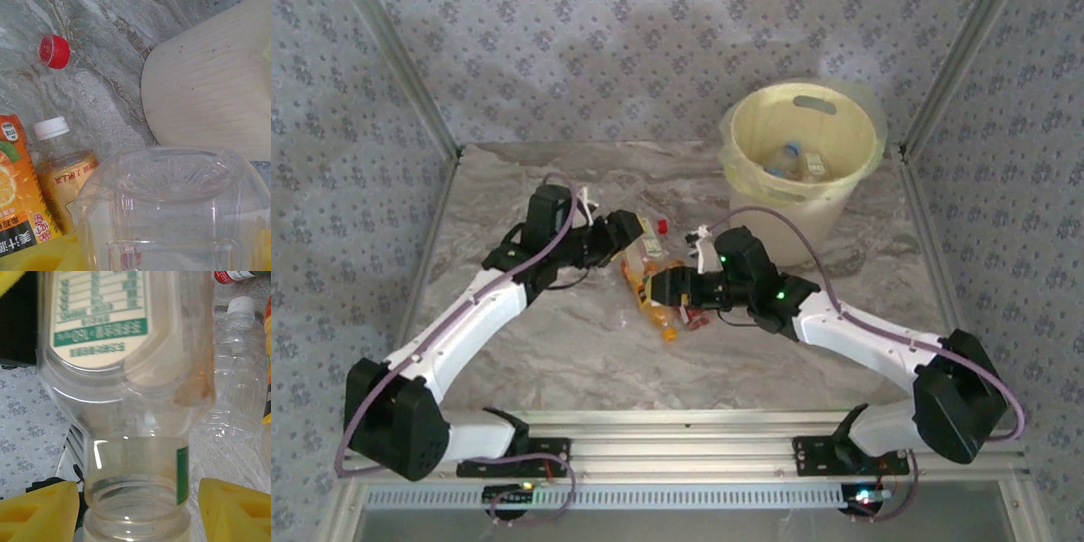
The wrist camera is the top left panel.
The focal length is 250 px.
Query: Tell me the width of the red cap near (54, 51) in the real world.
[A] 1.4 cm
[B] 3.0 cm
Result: B
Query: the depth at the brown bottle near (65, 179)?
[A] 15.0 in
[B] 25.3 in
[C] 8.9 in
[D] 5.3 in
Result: C
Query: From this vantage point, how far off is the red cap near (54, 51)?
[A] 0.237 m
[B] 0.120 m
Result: A
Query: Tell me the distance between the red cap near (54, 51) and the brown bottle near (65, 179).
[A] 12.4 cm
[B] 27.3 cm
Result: A
